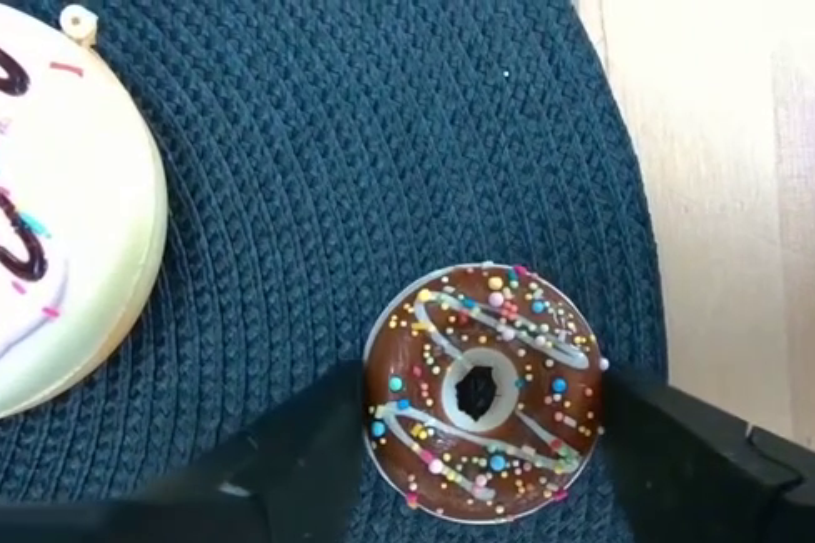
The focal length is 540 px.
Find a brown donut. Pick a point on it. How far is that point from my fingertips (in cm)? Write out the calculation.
Where the fingertips would meet: pixel (490, 389), depth ≈ 10.9 cm
Brown donut: pixel (484, 360), depth ≈ 9.9 cm
Forward = object depth − fingertip depth = 9.9 − 10.9 = -1.0 cm
Right of the fingertips ≈ -0.2 cm
Down from the fingertips ≈ -0.7 cm
Distance = √(forward² + right² + down²) = √((-1.0)² + (-0.2)² + (-0.7)²) = 1.2 cm
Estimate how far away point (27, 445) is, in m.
0.116
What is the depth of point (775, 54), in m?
0.125
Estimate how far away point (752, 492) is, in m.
0.061
